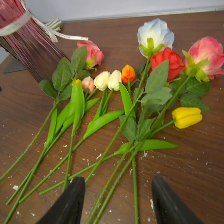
Is distance camera to the table @ (x=218, y=155) smaller than 10 cm? Return JSON.
=> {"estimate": false}
How much distance separates the camera from the point at (x=176, y=60)? (Unit: cm) Round it. Return JSON.
=> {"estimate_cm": 23}
So how far away from us is the point at (x=187, y=94) in this picture? (Unit: cm) Round it. Return JSON.
=> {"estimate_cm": 24}
